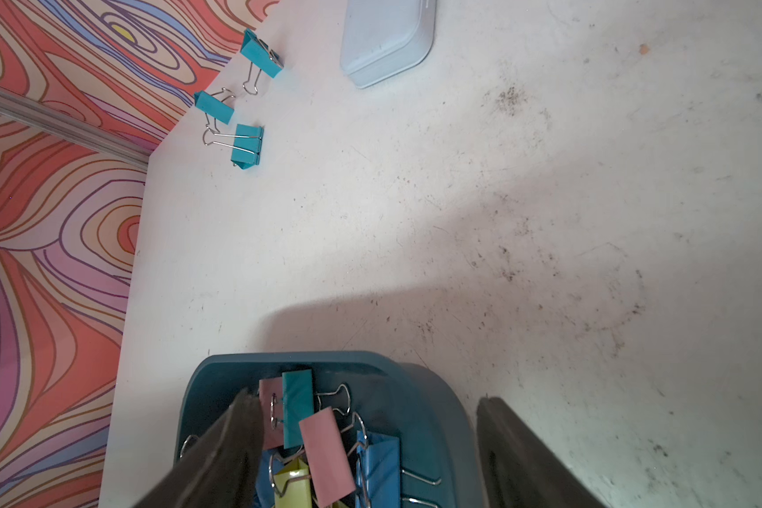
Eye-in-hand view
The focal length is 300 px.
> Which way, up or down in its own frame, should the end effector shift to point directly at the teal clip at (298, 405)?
Down.
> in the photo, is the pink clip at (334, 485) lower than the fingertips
Yep.
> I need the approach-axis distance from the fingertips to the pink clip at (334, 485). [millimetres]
49 millimeters.
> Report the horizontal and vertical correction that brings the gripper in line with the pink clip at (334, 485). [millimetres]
28 millimeters to the left and 135 millimeters down.
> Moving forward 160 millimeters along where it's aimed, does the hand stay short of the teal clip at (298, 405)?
Nope.
